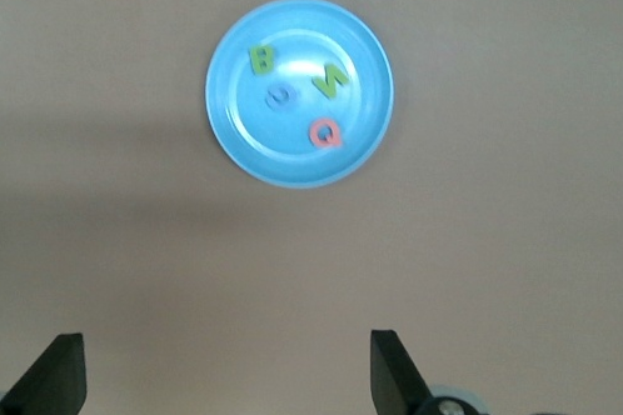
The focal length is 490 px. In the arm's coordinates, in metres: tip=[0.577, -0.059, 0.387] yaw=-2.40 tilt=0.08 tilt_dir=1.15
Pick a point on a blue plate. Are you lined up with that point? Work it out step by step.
Blue plate: at (299, 79)
Going straight down, the gripper lands at: (270, 167)
Gap right in the image: about 0.033 m
Gap up in the image: about 0.095 m
Image right, in the arm's axes = (cos(yaw), sin(yaw)) = (cos(-2.40), sin(-2.40)) = (-0.737, -0.675)
Image up, in the arm's axes = (-sin(yaw), cos(yaw)) = (0.675, -0.737)
Move = gap right * image right + gap up * image up = 0.033 * (-0.737, -0.675) + 0.095 * (0.675, -0.737) = (0.040, -0.092) m
New position = tip + move = (0.577, -0.059) + (0.040, -0.092) = (0.617, -0.151) m
Length of the move = sqrt(0.040^2 + (-0.092)^2) = 0.100 m
Lined up (within 0.02 m)? 0.100 >= 0.02, so no
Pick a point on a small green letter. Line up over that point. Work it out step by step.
Small green letter: at (260, 54)
Going straight down, the gripper lands at: (270, 167)
Gap right in the image: about -0.009 m
Gap up in the image: about 0.122 m
Image right, in the arm's axes = (cos(yaw), sin(yaw)) = (cos(-2.40), sin(-2.40)) = (-0.737, -0.675)
Image up, in the arm's axes = (-sin(yaw), cos(yaw)) = (0.675, -0.737)
Move = gap right * image right + gap up * image up = -0.009 * (-0.737, -0.675) + 0.122 * (0.675, -0.737) = (0.089, -0.084) m
New position = tip + move = (0.577, -0.059) + (0.089, -0.084) = (0.666, -0.143) m
Length of the move = sqrt(0.089^2 + (-0.084)^2) = 0.122 m
Lined up before moving (within 0.02 m)? 0.122 >= 0.02, so no
